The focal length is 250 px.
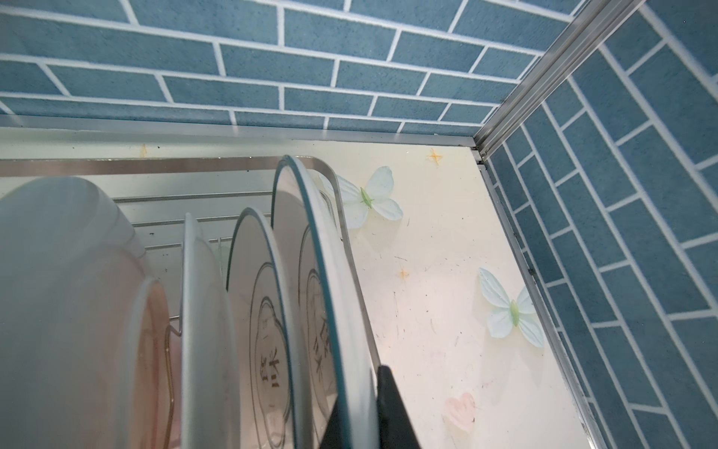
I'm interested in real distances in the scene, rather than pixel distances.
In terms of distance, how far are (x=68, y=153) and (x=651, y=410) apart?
705 mm

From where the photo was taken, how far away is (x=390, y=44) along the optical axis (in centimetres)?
29.4

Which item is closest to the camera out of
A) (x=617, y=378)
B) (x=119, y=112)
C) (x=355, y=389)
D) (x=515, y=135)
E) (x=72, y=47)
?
(x=355, y=389)

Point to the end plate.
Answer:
(334, 295)

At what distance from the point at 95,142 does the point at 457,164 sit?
0.46 metres

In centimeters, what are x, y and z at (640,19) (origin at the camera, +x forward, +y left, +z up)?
(28.4, -30.8, 22.8)

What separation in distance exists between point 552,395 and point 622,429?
0.423 ft

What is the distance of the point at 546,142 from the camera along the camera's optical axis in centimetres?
39.0

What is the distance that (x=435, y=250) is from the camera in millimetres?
336

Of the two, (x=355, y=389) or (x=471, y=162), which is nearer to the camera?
(x=355, y=389)

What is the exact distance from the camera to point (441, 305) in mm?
307

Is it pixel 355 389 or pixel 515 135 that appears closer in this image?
pixel 355 389

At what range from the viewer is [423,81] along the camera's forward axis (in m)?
0.35

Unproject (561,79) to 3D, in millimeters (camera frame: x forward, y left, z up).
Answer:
(358, -278, 208)

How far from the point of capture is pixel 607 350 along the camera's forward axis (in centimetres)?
33.6

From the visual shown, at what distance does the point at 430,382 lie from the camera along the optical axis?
26.9 centimetres

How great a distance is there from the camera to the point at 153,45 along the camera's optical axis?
0.806 feet

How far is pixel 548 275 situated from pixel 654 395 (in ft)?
0.55
